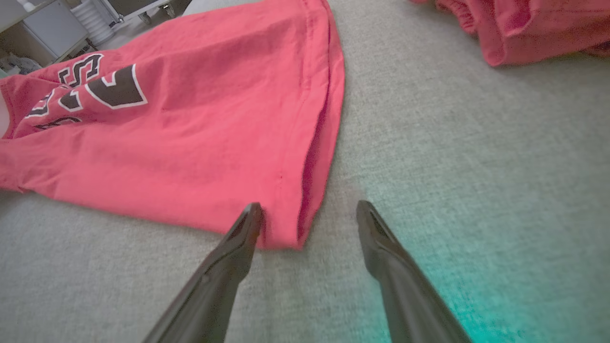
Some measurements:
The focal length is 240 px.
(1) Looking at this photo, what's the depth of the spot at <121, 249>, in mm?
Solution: 120 mm
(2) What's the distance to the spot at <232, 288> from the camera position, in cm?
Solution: 7.5 cm
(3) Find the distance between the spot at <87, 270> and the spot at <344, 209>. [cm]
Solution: 13.7 cm
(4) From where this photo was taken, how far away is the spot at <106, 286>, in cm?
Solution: 11.1 cm
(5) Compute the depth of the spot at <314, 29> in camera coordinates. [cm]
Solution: 16.5 cm
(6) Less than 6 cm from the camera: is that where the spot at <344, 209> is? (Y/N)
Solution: N
